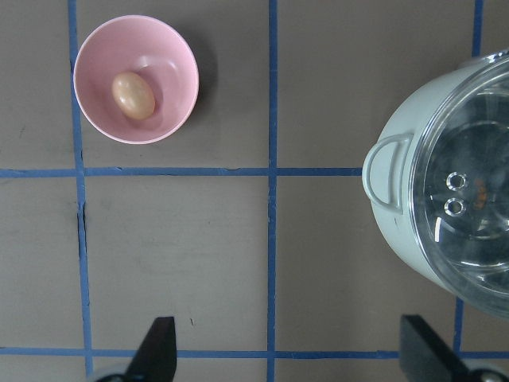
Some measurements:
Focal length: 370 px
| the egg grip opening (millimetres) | 58 |
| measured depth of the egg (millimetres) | 412 |
